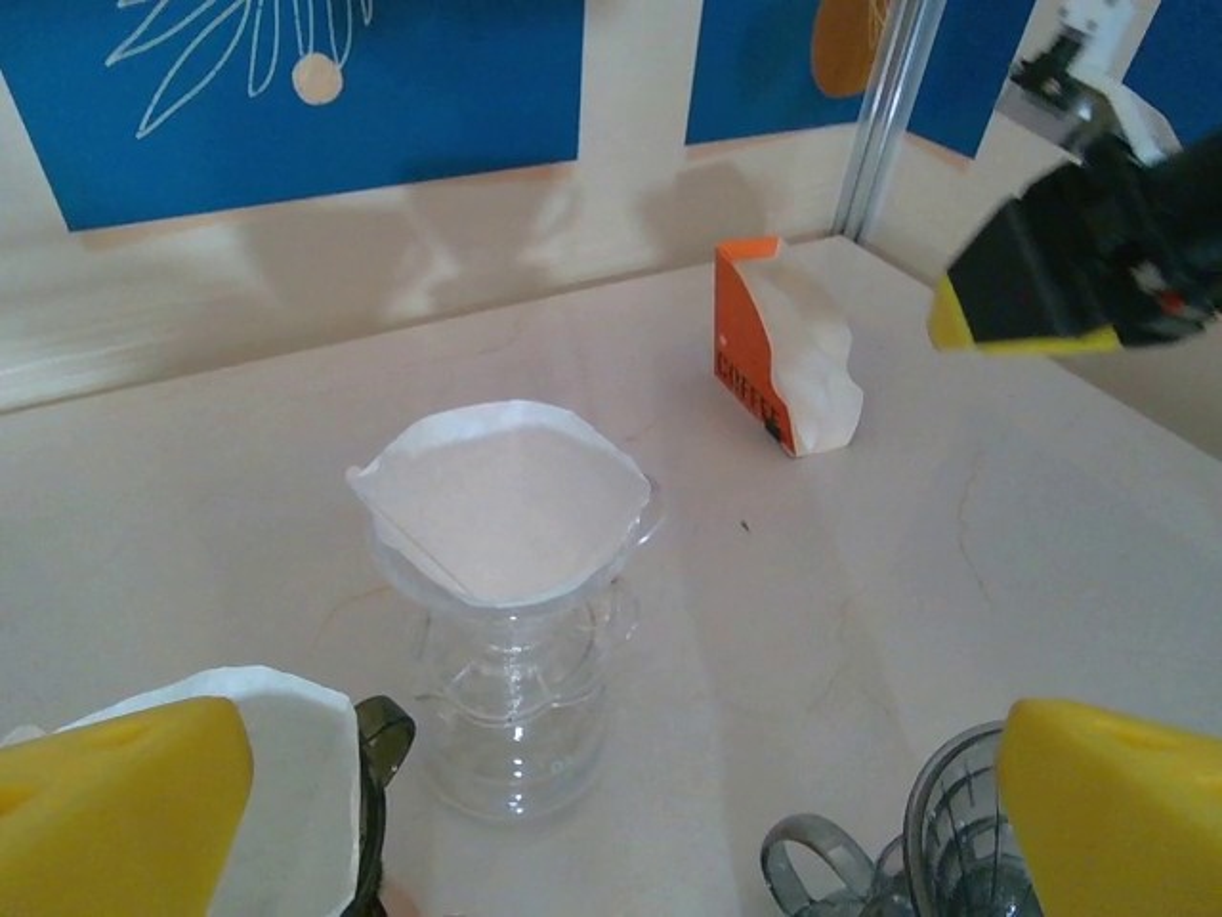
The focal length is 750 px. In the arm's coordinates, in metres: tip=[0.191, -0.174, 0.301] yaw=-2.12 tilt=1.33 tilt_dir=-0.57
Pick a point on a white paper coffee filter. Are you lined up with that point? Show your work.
White paper coffee filter: pixel (506, 516)
Spot straight below the gripper: below the picture
Gap right in the picture ≈ -0.034 m
Gap up in the picture ≈ 0.159 m
Picture right, in the arm's axes = (cos(yaw), sin(yaw)) = (cos(-2.12), sin(-2.12)) = (-0.522, -0.853)
Picture up, in the arm's axes = (-sin(yaw), cos(yaw)) = (0.853, -0.522)
Move = gap right × picture right + gap up × picture up = -0.034 × (-0.522, -0.853) + 0.159 × (0.853, -0.522) = (0.153, -0.054) m
Goal = tip + move = (0.191, -0.174) + (0.153, -0.054) = (0.344, -0.228) m
Distance to move = √(0.153² + (-0.054)²) = 0.162 m
Lined up (within 0.02 m)? 0.162 ≥ 0.02, so no
